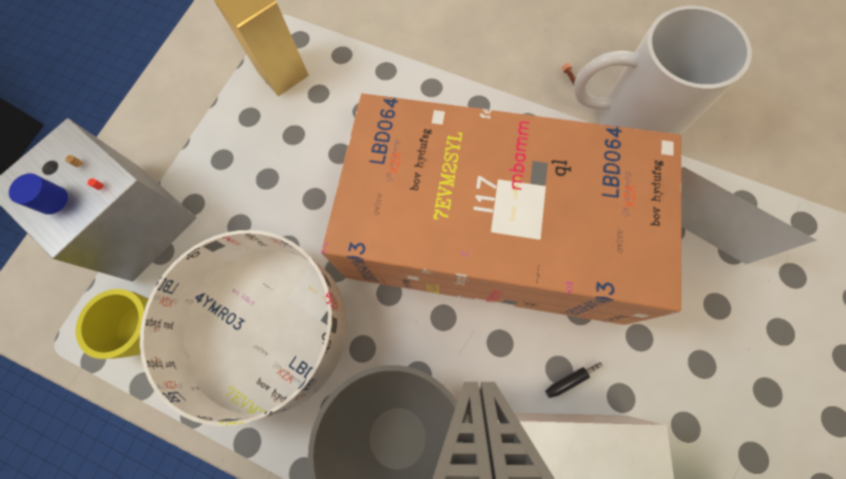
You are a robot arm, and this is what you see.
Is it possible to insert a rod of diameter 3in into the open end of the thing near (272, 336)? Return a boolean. true
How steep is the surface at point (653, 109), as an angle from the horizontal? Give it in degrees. 90°
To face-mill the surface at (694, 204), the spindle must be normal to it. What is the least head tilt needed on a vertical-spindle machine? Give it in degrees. 90°
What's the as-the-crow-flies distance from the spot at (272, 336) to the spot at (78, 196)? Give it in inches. 7in
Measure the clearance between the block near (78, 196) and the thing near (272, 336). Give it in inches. 2in
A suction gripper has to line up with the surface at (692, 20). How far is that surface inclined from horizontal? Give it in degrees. 90°
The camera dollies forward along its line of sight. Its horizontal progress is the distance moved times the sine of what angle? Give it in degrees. 17°
